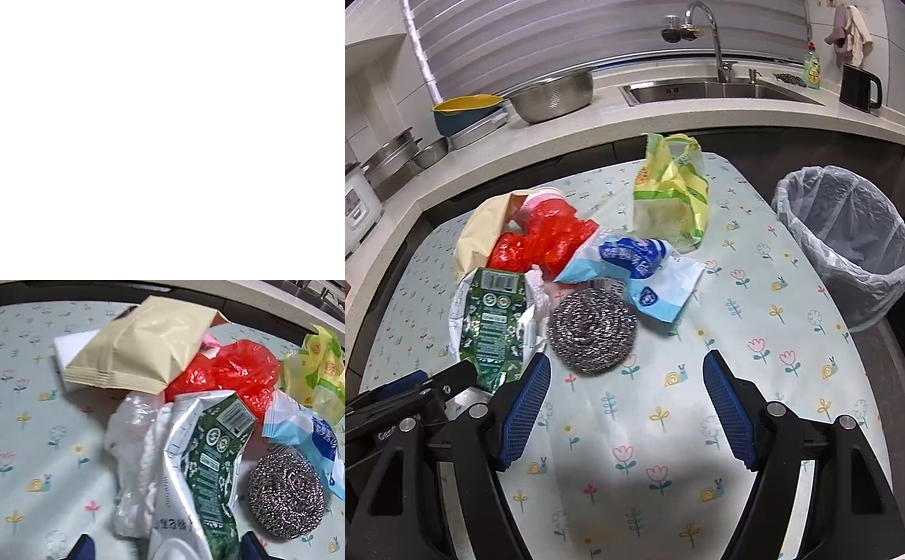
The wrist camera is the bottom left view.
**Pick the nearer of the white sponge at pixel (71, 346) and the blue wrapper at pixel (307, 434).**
The blue wrapper.

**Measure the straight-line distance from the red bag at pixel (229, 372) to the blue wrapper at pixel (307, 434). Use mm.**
Approx. 88 mm.

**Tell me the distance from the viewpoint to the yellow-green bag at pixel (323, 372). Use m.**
Approx. 0.240 m.

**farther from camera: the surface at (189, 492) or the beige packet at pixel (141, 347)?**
The beige packet at pixel (141, 347).

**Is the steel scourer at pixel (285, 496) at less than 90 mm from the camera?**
No.

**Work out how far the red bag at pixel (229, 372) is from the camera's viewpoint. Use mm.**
Approx. 211 mm.

